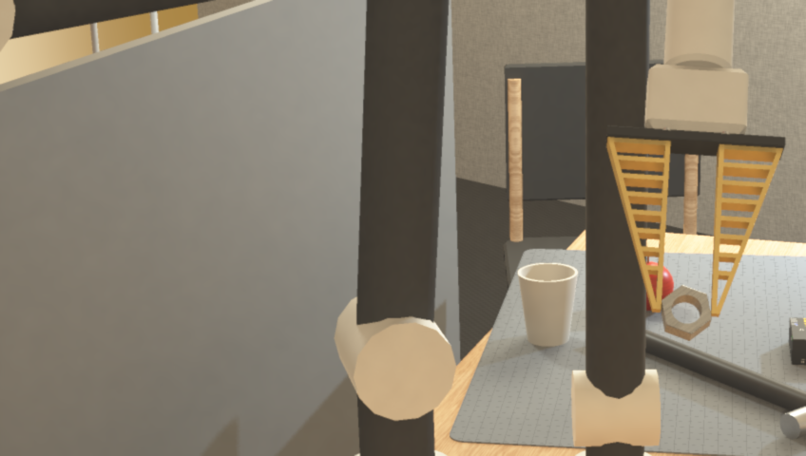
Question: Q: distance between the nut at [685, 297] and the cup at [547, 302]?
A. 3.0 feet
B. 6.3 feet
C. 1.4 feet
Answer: A

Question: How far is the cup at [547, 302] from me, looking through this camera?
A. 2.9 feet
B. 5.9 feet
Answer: B

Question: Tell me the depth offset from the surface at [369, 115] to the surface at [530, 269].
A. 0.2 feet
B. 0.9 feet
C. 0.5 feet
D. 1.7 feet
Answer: D

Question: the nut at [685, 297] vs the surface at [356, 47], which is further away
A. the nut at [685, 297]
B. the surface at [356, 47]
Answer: B

